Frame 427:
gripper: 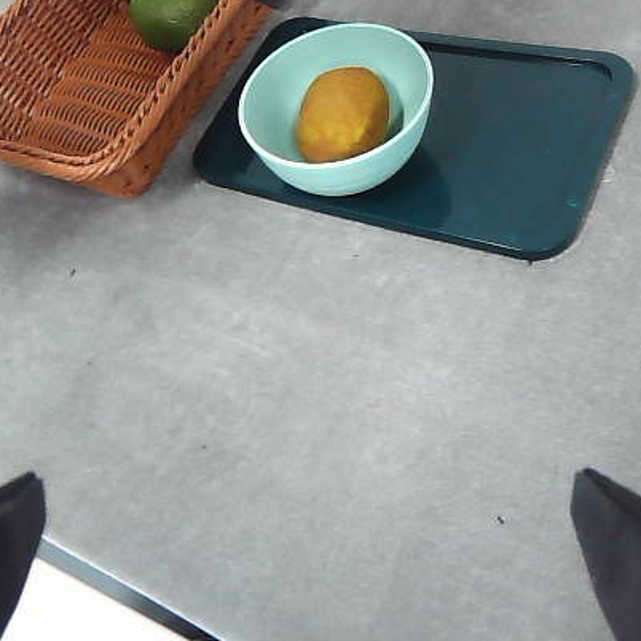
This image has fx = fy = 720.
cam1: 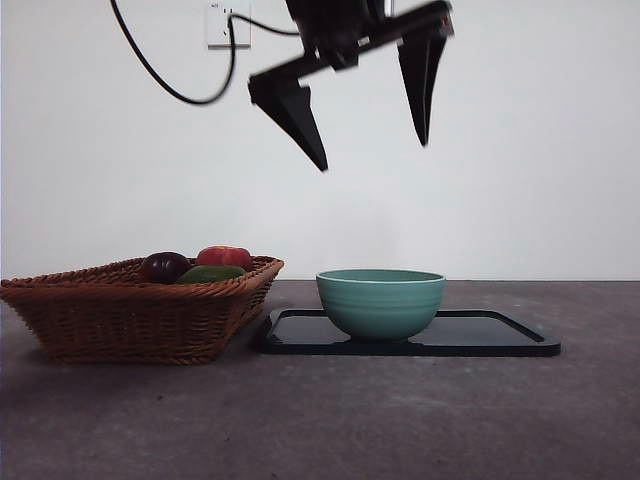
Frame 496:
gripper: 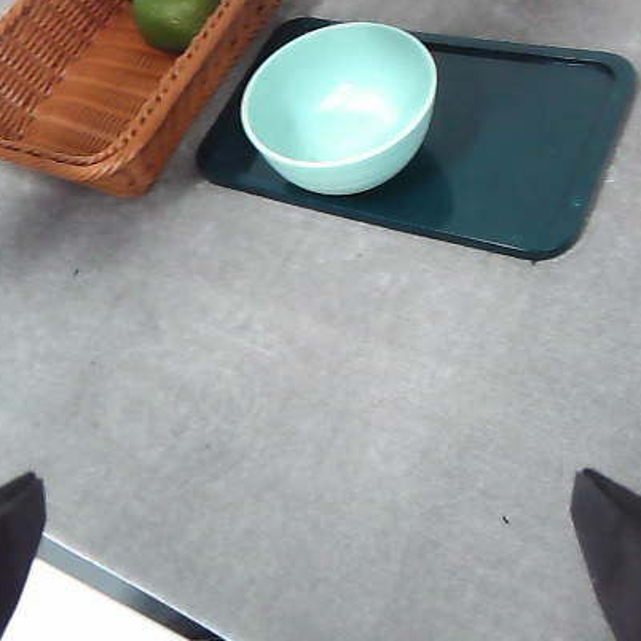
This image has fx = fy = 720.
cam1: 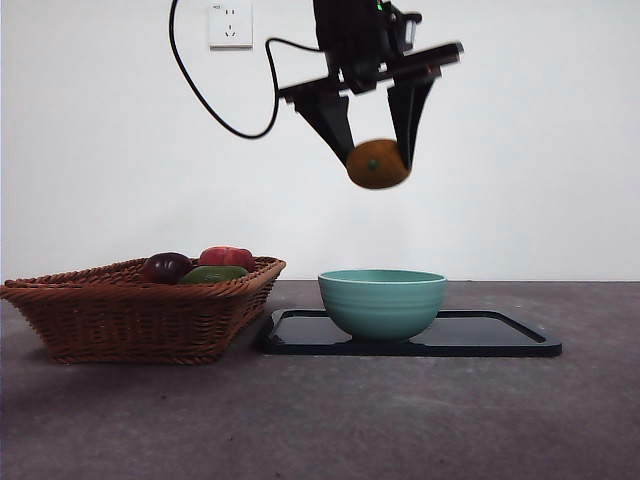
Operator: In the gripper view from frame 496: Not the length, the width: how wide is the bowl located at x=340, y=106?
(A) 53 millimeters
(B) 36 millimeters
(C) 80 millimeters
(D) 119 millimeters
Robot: D
